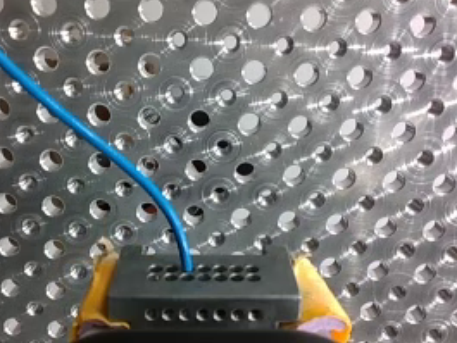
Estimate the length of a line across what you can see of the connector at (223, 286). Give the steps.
Physical size ≈ 4.2 cm
Edges: (111, 286), (297, 286)
Size in the image = 297 − 111 = 186 px
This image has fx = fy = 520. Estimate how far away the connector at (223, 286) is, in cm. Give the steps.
Depth = focal length × physical size / size in the image = 520 × 4.2 / 186 = 11.7 cm
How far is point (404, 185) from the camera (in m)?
0.212
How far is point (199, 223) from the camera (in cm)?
22.2
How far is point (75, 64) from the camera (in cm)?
20.2
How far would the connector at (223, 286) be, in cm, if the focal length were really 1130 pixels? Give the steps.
Depth = focal length × physical size / size in the image = 1130 × 4.2 / 186 = 25.5 cm
